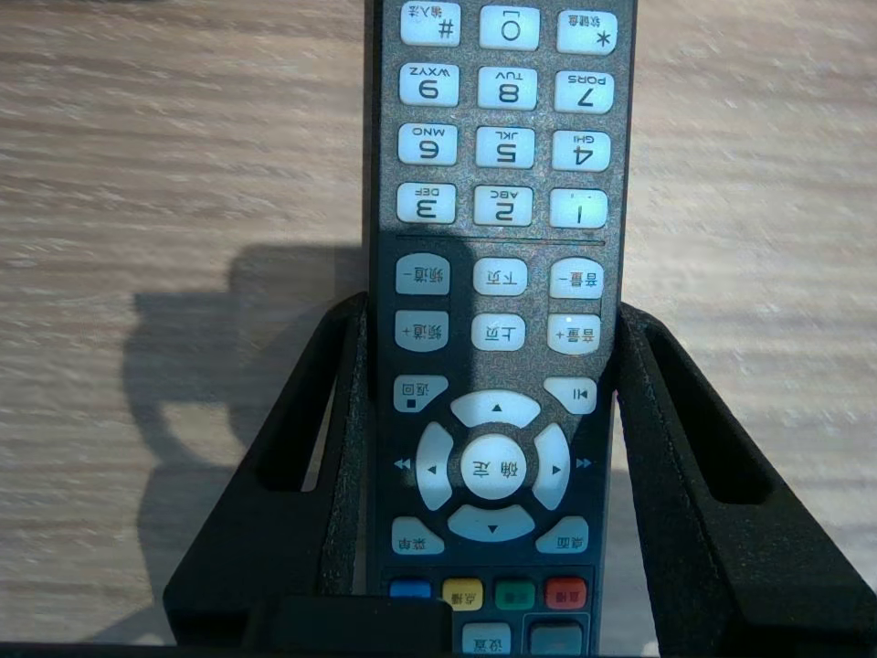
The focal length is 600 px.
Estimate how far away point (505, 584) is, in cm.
13.3
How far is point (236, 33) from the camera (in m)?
0.126
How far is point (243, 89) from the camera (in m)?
0.127
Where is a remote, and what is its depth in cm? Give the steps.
Pixel: (499, 274)
Edge pixels: (370, 323), (613, 328)
Span in pixels = √((613 - 370)² + (328 - 323)²) = 243 px
Physical span ≈ 5.3 cm
Depth = focal length · physical span / span in pixels = 600 · 5.3 / 243 = 13.1 cm
